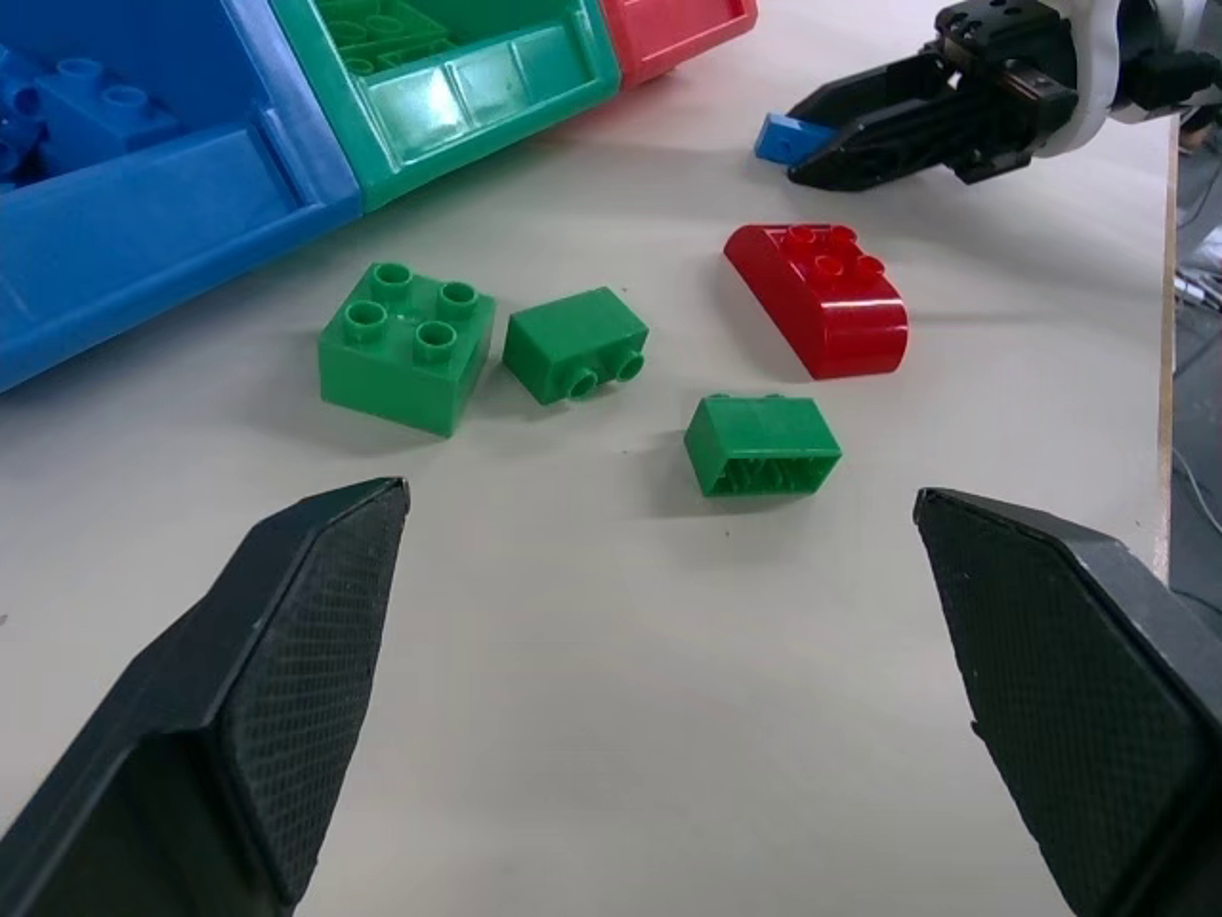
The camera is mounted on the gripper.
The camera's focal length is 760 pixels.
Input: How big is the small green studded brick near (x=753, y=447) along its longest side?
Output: Around 35 mm
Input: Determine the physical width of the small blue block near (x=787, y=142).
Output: Around 23 mm
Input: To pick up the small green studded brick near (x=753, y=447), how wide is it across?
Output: Around 23 mm
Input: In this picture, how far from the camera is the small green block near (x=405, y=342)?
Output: Around 164 mm
